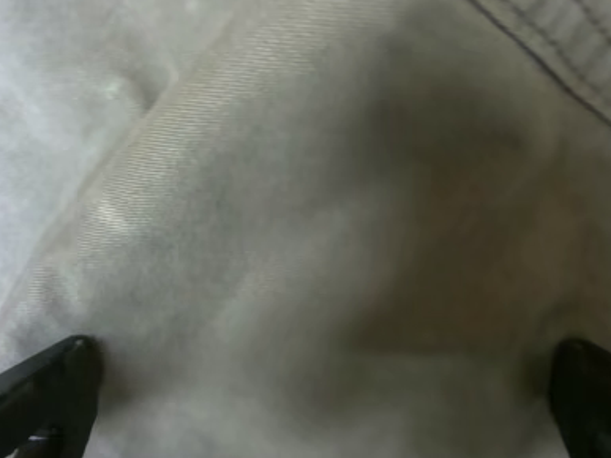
what's the in-plane offset to the wrinkled grey cloth near (436,176) from the tool tip's line
Options: right 0.8 inches, up 1.2 inches | right 0.8 inches, down 1.2 inches | left 0.8 inches, up 1.2 inches | left 0.8 inches, down 1.2 inches

right 0.8 inches, up 1.2 inches

how far is the wrinkled grey cloth near (436,176) in front of gripper along the direction its pointing
Options: 0.7 inches | 1.3 inches

0.7 inches

